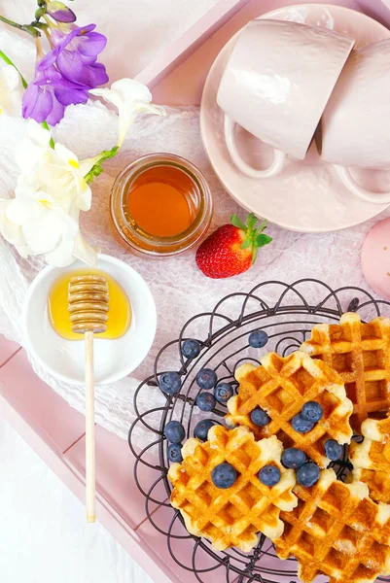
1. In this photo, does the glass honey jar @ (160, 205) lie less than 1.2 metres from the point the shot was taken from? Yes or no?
yes
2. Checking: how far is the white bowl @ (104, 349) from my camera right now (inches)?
25.5
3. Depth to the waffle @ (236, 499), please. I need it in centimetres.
59.5
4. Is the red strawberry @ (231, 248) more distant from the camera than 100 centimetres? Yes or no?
no
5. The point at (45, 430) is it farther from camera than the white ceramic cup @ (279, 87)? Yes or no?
yes
